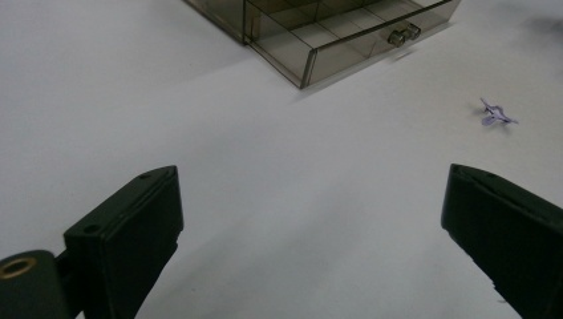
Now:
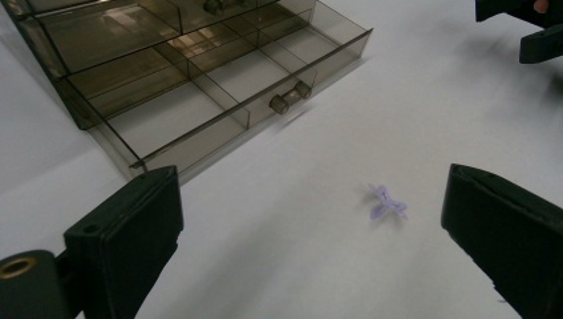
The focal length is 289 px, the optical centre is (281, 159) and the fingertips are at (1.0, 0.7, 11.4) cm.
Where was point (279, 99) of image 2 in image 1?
[397, 33]
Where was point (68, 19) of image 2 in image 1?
out of view
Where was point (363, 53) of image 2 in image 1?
[451, 18]
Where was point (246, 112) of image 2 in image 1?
[369, 44]
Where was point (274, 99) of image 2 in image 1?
[393, 33]
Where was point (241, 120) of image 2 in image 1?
[361, 50]
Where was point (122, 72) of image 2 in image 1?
[272, 5]
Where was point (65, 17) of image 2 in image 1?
out of view
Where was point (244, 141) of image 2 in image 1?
[365, 67]
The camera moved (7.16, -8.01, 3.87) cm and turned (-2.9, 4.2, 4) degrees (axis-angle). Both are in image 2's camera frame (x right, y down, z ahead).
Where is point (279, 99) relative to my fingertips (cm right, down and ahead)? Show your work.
Match in image 1: (397, 33)
Lens distortion: small
Corrected for the turn = (397, 33) rotated by (2.9, -4.2, -4) degrees = (366, 12)
Disparity in x = 366 - 279 = 87 px
Pixels from centre = 366 - 281 = 85 px
Depth = (focal length * move right - pixels from centre * move ahead) / disparity = (289 * 7.16 - 85 * 3.87) / 87 = (2069.24 - 328.95) / 87 = 1740.29 / 87 = 20.0 cm
Right of the camera = (x - centre x) * depth / focal length = (279 - 281) * 20.0 / 289 = -0.1 cm
Down from the camera = (y - centre y) * depth / focal length = (99 - 159) * 20.0 / 289 = -4.2 cm
Offset = (right, down, depth) - fingertips = (-0.1, -4.2, 20.0) - (1.0, 0.7, 11.4) = (-1.1, -4.9, 8.6) cm
Between the fingers? no
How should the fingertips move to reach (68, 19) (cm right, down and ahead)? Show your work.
Match in image 1: out of view, so can't triangulate
Depth ~ 13.8 cm
Right of the camera ~ -10.3 cm
Down from the camera ~ -6.8 cm
Offset = (right, down, depth) - fingertips = (-10.3, -6.8, 13.8) - (1.0, 0.7, 11.4) = (-11.3, -7.5, 2.4) cm
Between the fingers? no
